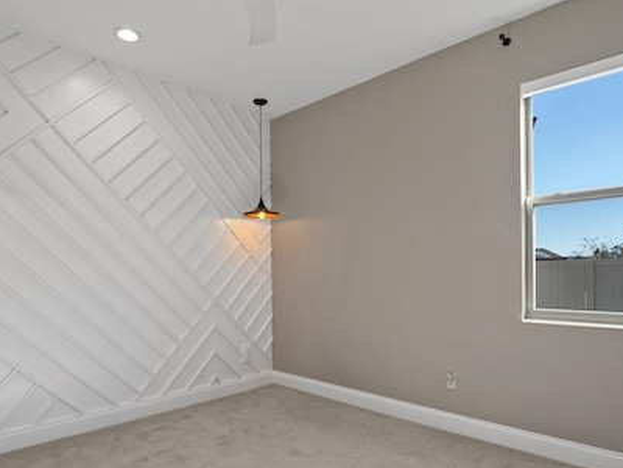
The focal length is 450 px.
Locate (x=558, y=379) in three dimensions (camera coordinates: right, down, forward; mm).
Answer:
(1497, 893, 2693)

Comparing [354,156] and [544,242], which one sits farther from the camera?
[354,156]

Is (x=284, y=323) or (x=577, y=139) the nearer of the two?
(x=577, y=139)

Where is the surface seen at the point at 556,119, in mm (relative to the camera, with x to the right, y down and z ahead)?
(1550, -713, 2941)

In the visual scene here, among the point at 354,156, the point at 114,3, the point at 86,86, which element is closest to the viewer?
the point at 114,3

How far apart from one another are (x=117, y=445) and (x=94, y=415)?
430 millimetres

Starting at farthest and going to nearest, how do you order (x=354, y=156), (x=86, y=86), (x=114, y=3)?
(x=354, y=156) → (x=86, y=86) → (x=114, y=3)

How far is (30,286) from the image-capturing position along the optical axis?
2905mm

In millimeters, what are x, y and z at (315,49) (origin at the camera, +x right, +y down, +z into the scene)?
(21, -1307, 3303)

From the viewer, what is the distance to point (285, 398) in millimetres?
3942

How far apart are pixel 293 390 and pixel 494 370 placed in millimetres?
1962

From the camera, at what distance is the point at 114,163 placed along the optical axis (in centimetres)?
340

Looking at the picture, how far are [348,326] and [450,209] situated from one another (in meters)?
1.36

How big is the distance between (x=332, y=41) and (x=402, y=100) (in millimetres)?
753

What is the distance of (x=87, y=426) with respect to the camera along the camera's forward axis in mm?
3122

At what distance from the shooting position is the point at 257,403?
380 centimetres

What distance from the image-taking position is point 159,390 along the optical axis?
3550mm

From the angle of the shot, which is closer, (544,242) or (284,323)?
(544,242)

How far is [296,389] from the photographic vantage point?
424 centimetres

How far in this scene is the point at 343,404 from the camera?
3773mm

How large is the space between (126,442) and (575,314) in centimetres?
303

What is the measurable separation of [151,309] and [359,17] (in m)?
2.60

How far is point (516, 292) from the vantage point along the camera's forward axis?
2.92 meters
